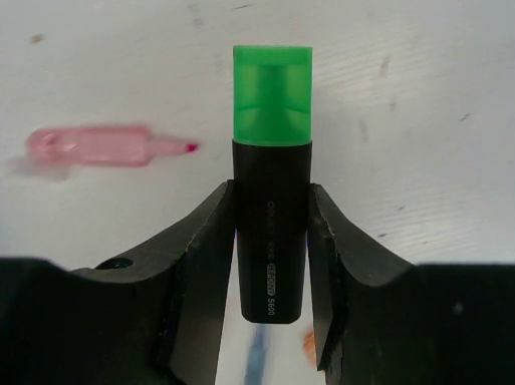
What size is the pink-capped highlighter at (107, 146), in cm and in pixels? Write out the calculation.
Real size: about 11.9 cm
Opposite edges: (27, 146), (198, 146)
Size in the image = 198 - 27 = 171 px
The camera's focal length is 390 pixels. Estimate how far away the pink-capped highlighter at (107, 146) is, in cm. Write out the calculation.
Distance from the camera = focal length * real size / size in the image = 390 * 11.9 / 171 = 27.1 cm
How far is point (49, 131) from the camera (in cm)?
26.4
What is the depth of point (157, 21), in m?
0.254
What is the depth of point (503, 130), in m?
0.244
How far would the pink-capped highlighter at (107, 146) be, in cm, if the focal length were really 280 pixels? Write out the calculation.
Distance from the camera = focal length * real size / size in the image = 280 * 11.9 / 171 = 19.5 cm
